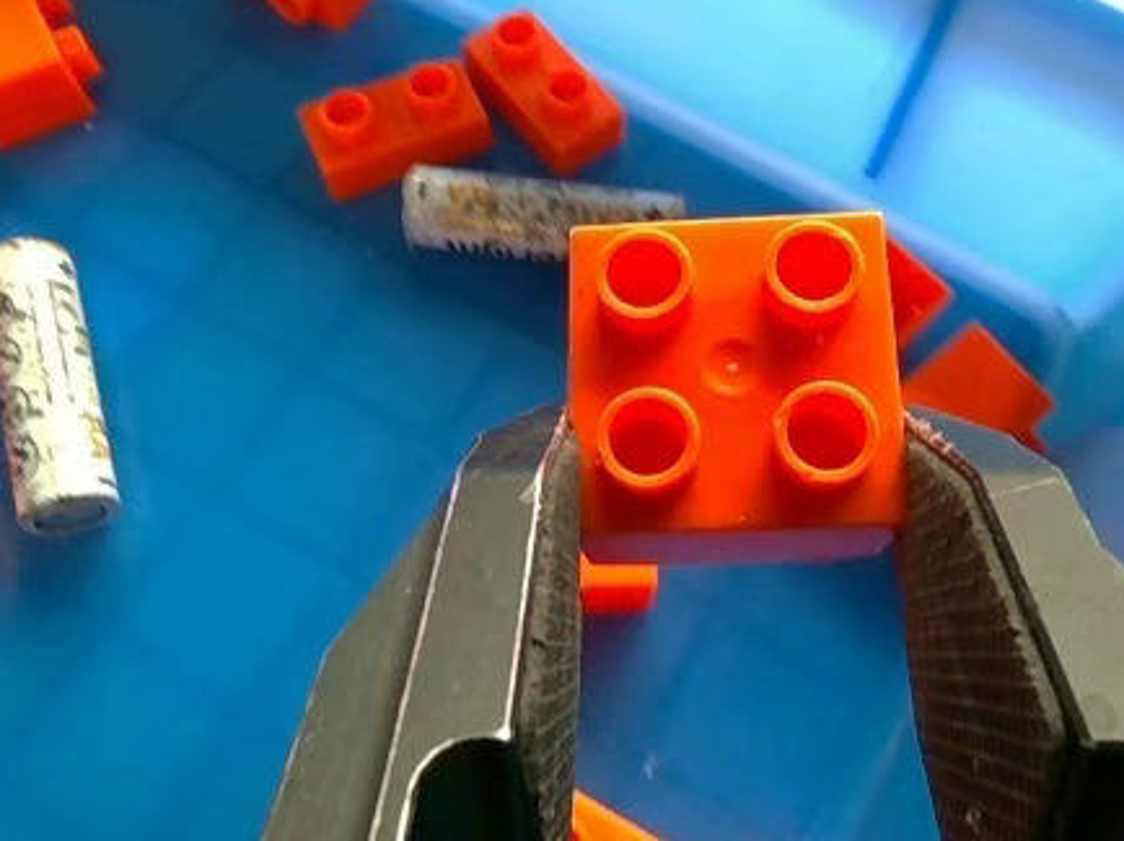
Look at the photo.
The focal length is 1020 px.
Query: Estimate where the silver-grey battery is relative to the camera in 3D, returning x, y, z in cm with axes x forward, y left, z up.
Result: (15.1, 8.8, -0.8)
